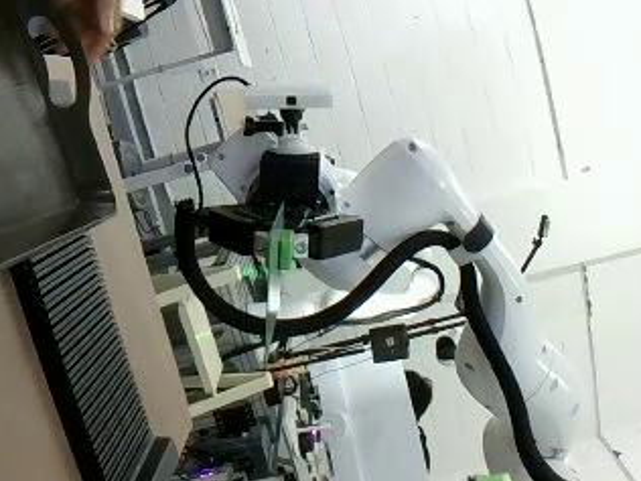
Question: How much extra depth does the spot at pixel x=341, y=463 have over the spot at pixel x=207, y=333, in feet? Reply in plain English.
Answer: The depth of the spot at pixel x=341, y=463 exceeds that of the spot at pixel x=207, y=333 by 2.7 feet.

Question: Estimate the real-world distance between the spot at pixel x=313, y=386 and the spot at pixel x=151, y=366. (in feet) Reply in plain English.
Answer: The spot at pixel x=151, y=366 lies at a distance from the spot at pixel x=313, y=386 of about 6.8 feet.

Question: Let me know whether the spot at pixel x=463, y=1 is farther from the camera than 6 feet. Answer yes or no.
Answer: Yes.

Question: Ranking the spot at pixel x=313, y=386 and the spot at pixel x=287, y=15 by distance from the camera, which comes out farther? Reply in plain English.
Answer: As for the spot at pixel x=313, y=386 and the spot at pixel x=287, y=15, the farther away is the spot at pixel x=287, y=15.

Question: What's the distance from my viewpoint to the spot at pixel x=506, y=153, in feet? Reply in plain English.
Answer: Relative to the camera, the spot at pixel x=506, y=153 sits at a depth of 14.4 feet.

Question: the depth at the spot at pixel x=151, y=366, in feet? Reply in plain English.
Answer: The spot at pixel x=151, y=366 lies at roughly 3.2 feet from the camera.

